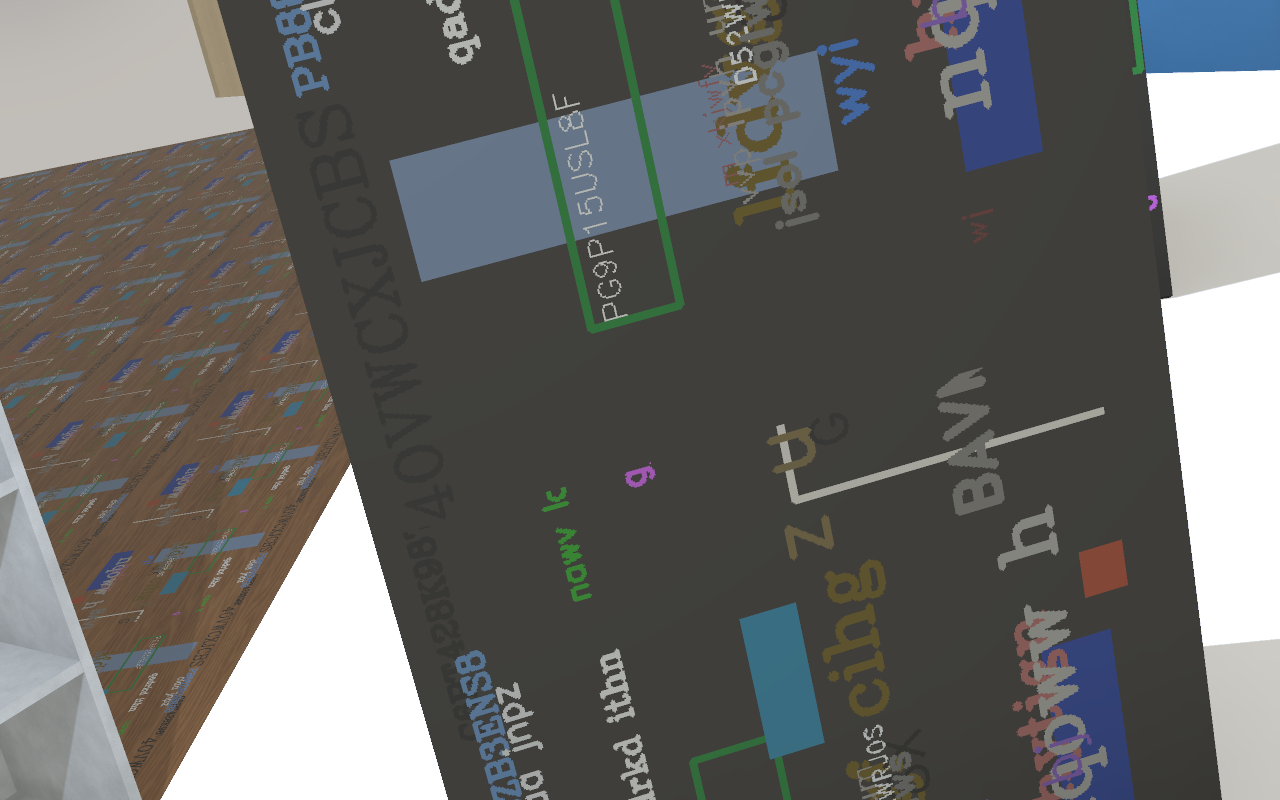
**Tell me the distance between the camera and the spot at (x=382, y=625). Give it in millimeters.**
Roughly 379 millimetres.

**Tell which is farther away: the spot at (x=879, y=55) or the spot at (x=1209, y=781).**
the spot at (x=1209, y=781)

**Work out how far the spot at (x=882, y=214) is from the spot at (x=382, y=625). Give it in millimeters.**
Around 194 millimetres.

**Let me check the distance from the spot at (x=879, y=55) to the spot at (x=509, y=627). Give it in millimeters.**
77 millimetres

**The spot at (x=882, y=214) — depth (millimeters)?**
Its depth is about 214 millimetres.

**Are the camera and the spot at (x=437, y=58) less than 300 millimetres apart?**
yes

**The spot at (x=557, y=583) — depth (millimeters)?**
Estimated at 219 millimetres.

